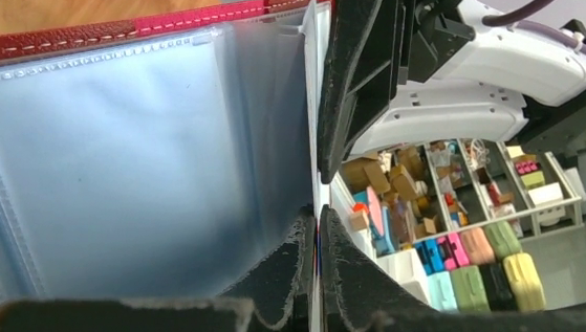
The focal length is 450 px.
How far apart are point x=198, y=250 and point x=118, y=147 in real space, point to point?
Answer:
39 millimetres
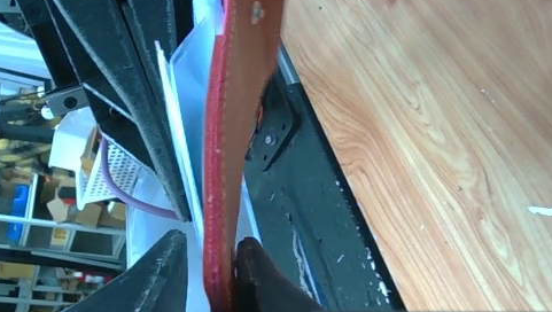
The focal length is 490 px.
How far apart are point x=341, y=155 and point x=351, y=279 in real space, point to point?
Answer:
98 millimetres
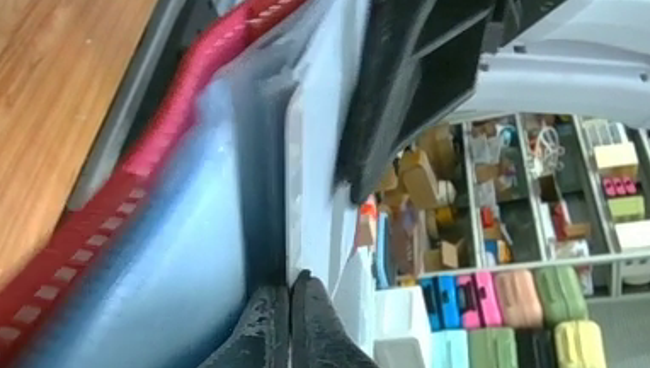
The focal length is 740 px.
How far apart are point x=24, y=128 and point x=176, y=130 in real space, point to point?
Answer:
234 millimetres
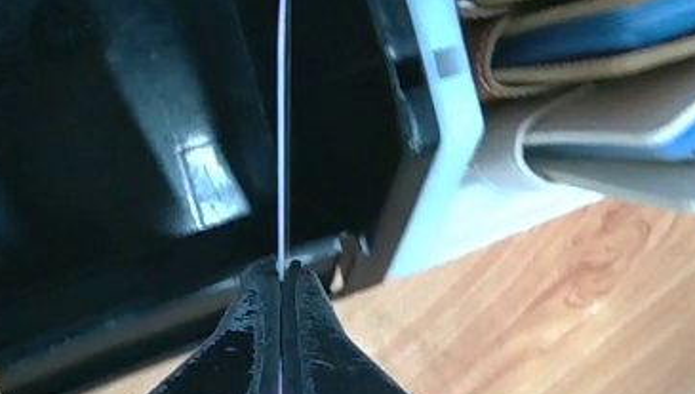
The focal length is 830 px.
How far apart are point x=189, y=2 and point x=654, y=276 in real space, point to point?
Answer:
200 millimetres
